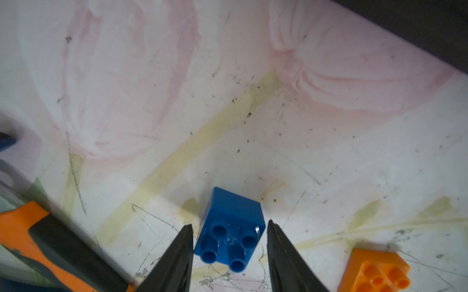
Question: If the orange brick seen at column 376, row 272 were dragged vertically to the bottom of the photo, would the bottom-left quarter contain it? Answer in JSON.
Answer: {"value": "no"}

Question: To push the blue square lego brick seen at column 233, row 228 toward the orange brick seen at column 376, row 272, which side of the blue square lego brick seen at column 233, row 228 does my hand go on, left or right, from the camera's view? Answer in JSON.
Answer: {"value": "left"}

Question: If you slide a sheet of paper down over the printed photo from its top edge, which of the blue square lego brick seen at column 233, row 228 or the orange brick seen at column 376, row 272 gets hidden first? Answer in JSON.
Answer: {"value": "the blue square lego brick"}

